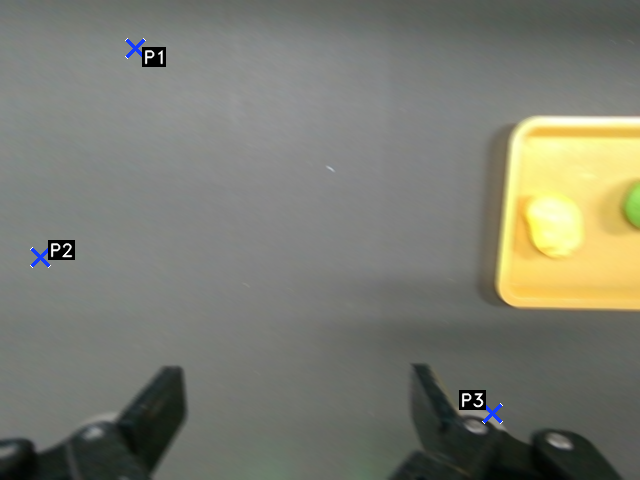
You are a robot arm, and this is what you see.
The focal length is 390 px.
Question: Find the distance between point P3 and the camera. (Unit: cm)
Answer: From the viewpoint of this photo, point P3 is 61.3 cm away.

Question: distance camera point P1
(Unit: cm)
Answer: The distance from the camera to point P1 is 53.9 cm.

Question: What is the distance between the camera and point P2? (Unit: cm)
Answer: The camera is separated from point P2 by 59.8 cm.

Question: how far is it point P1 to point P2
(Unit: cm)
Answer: Point P1 and point P2 are 34.9 cm apart.

